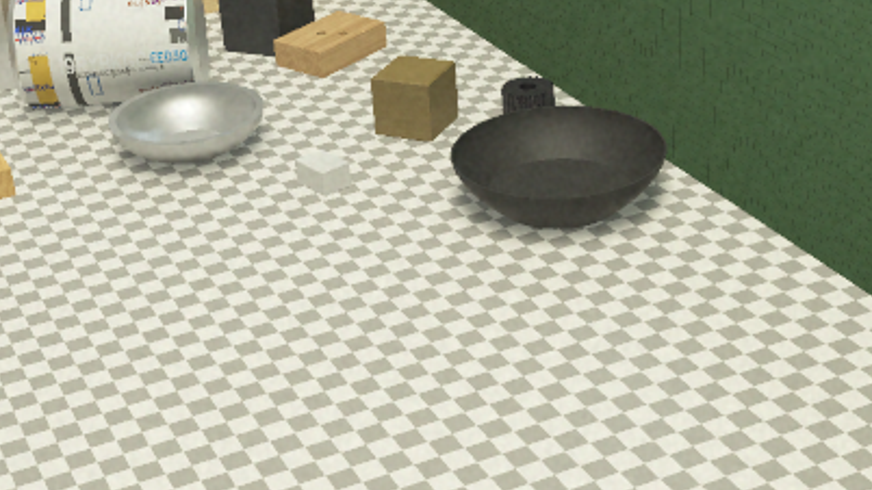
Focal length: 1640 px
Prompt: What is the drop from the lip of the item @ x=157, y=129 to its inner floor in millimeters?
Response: About 20 mm

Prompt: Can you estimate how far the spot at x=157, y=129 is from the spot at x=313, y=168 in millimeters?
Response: About 126 mm

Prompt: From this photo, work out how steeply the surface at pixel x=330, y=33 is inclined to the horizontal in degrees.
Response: About 1°

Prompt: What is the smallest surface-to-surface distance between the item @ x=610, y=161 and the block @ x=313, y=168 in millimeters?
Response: About 60 mm

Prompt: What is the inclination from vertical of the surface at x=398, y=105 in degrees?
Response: About 0°

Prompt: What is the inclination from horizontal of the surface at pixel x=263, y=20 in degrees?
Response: About 90°

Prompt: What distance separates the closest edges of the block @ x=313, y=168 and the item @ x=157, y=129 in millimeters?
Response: About 40 mm

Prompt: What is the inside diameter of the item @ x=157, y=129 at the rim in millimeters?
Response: About 79 mm

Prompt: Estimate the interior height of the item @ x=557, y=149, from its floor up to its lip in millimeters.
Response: About 23 mm

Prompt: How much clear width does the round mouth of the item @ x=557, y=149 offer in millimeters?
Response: About 106 mm

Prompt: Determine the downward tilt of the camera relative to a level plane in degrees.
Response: About 29°

